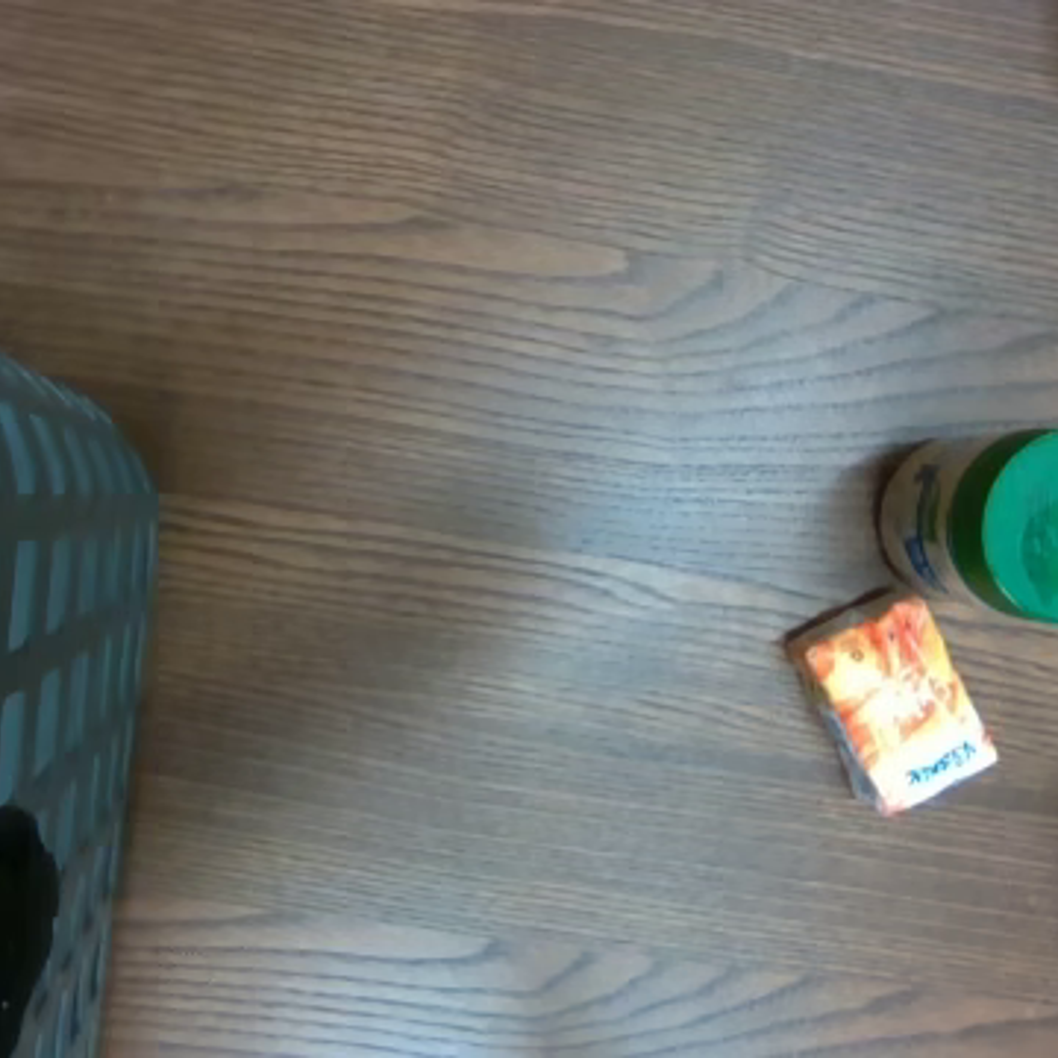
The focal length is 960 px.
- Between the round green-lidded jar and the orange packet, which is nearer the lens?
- the round green-lidded jar
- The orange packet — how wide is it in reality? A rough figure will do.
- 5cm
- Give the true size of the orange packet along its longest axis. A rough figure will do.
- 8cm
